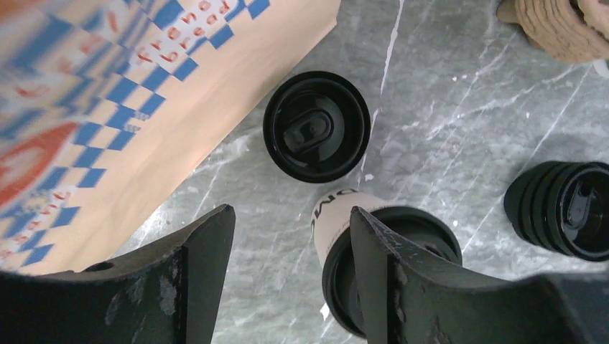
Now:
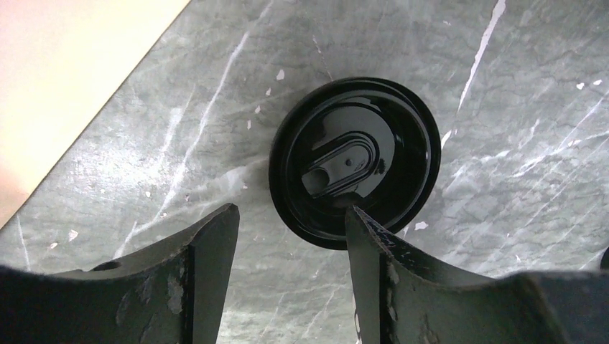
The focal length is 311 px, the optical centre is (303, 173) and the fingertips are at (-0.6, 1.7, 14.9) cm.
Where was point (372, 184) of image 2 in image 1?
[330, 143]
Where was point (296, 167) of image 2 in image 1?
[280, 132]
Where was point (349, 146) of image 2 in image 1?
[313, 119]
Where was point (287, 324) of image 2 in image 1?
[281, 260]
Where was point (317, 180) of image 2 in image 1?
[294, 139]
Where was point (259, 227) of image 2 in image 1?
[258, 179]
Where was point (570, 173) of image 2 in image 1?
[464, 136]
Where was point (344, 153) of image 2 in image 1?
[310, 123]
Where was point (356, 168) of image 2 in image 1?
[319, 133]
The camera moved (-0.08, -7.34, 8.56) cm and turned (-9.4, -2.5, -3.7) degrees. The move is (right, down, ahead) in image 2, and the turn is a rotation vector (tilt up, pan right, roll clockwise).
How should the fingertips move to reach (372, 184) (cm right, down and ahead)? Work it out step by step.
Same point in image 1: (330, 143)
Lens distortion: small
Without the rotation = (330, 143) rotated by (9.4, 2.5, 3.7) degrees = (348, 92)
Shift in y = 92 - 184 = -92 px
Pixels from centre = 92 - 173 = -81 px
Depth = (focal length * move down - pixels from centre * move ahead) / shift = (311 * (-7.34) - (-81) * 8.56) / (-92) = (-2282.74 - (-693.36)) / (-92) = -1589.38 / (-92) = 17.3 cm
Right of the camera = (x - centre x) * depth / focal length = (372 - 303) * 17.3 / 311 = 3.8 cm
Down from the camera = (y - centre y) * depth / focal length = (184 - 173) * 17.3 / 311 = 0.6 cm
Offset = (right, down, depth) - fingertips = (3.8, 0.6, 17.3) - (-0.6, 1.7, 14.9) = (4.4, -1.1, 2.4) cm
Between the fingers? no
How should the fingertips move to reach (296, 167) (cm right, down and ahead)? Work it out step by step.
Same point in image 1: (280, 132)
Lens distortion: small
Without the rotation = (280, 132) rotated by (9.4, 2.5, 3.7) degrees = (298, 78)
Shift in y = 78 - 167 = -89 px
Pixels from centre = 78 - 173 = -95 px
Depth = (focal length * move down - pixels from centre * move ahead) / shift = (311 * (-7.34) - (-95) * 8.56) / (-89) = (-2282.74 - (-813.2)) / (-89) = -1469.54 / (-89) = 16.5 cm
Right of the camera = (x - centre x) * depth / focal length = (296 - 303) * 16.5 / 311 = -0.4 cm
Down from the camera = (y - centre y) * depth / focal length = (167 - 173) * 16.5 / 311 = -0.3 cm
Offset = (right, down, depth) - fingertips = (-0.4, -0.3, 16.5) - (-0.6, 1.7, 14.9) = (0.2, -2.0, 1.6) cm
Between the fingers? no
